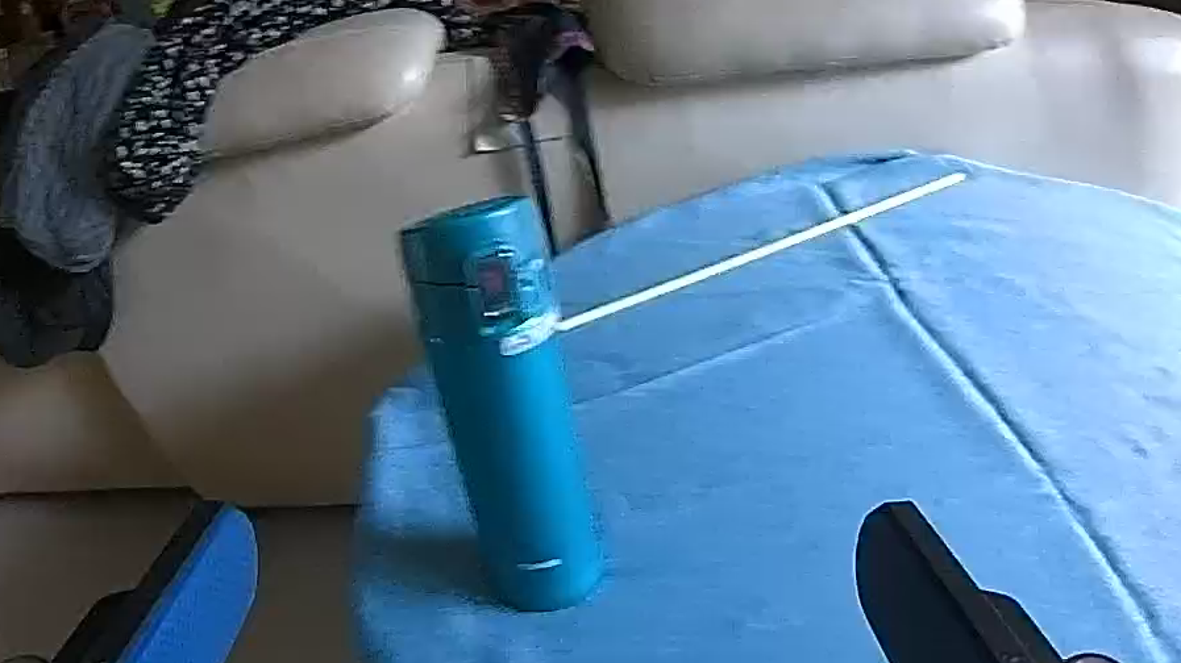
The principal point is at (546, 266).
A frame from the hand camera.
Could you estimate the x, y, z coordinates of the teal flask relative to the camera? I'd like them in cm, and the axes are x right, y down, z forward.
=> (-1.9, 5.6, 35.8)
